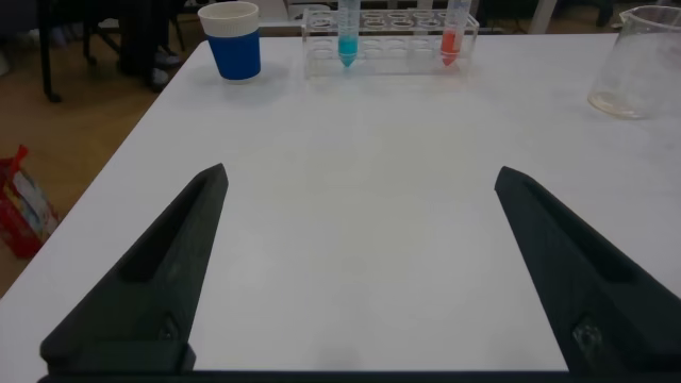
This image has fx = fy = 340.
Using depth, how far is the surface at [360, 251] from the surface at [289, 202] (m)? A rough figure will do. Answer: Roughly 0.08 metres.
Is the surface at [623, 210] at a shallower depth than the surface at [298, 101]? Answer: yes
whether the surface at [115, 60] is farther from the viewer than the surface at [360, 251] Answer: yes
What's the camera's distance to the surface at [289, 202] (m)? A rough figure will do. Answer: The surface at [289, 202] sits about 0.31 metres away.
